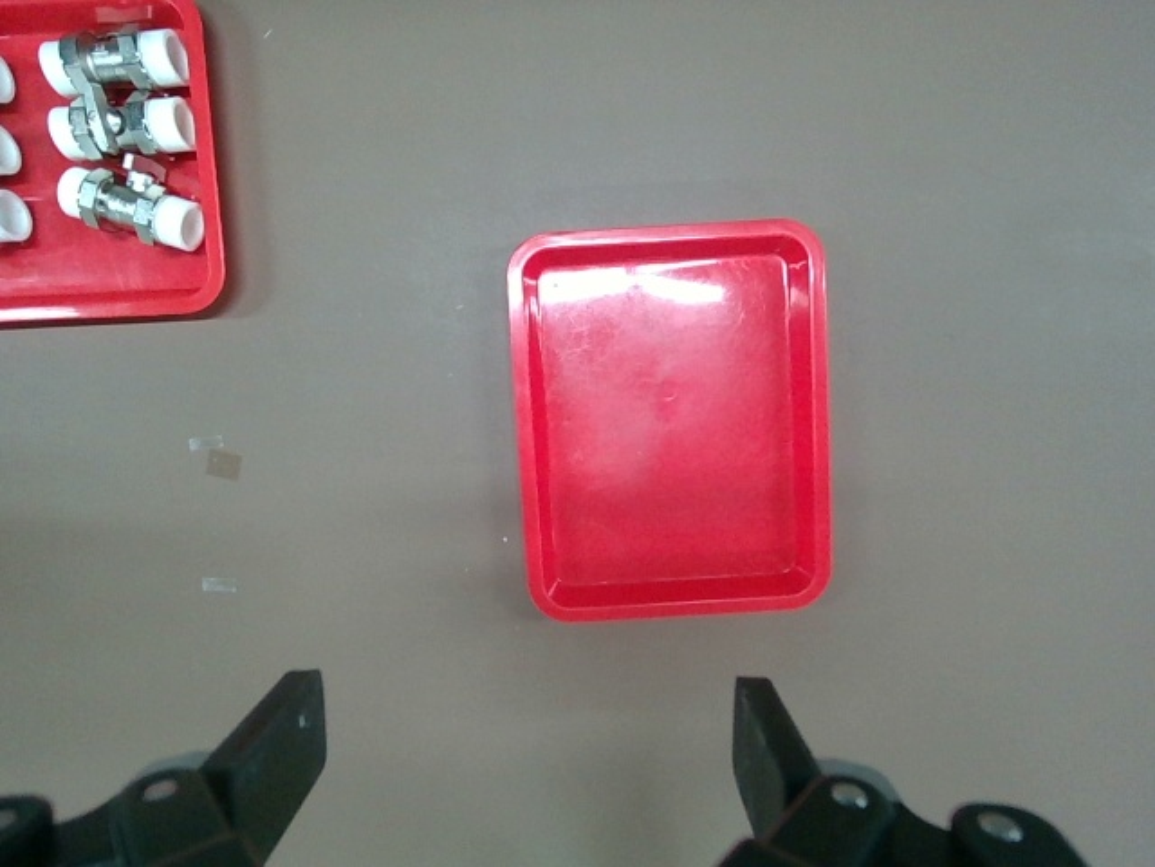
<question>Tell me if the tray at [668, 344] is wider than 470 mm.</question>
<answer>no</answer>
